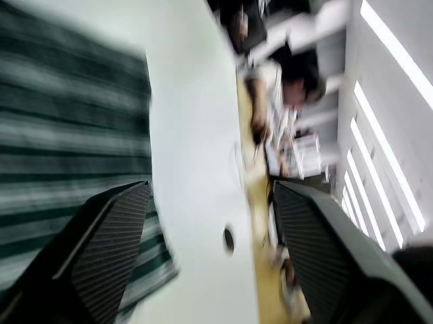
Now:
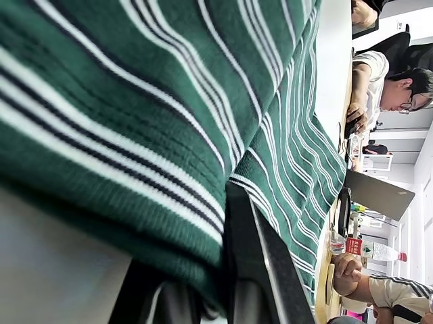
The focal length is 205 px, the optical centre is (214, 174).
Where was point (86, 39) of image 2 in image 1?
out of view
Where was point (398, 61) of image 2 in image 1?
[288, 65]
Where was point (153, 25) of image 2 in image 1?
out of view
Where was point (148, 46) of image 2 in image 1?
out of view
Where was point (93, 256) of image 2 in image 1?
out of view
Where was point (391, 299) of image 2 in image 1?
hidden
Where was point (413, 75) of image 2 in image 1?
[303, 74]
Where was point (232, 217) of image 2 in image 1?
moved
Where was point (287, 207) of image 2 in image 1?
out of view
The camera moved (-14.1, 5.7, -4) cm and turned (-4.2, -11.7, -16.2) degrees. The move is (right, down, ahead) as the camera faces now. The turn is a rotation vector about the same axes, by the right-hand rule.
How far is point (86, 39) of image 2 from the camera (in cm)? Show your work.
In image 1: out of view, so can't triangulate
Estimated depth ~ 5.6 cm
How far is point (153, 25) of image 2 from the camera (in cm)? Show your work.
In image 1: out of view, so can't triangulate
Estimated depth ~ 6.5 cm
